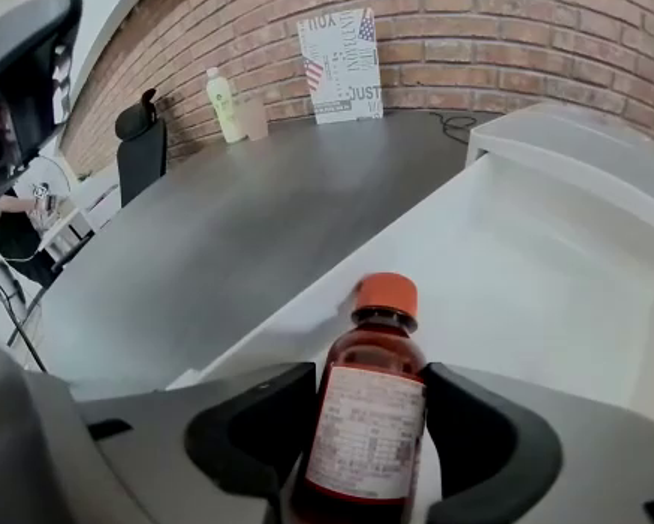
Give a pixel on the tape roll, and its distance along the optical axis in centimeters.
No tape roll in view
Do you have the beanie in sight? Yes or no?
No
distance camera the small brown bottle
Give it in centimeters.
7.0
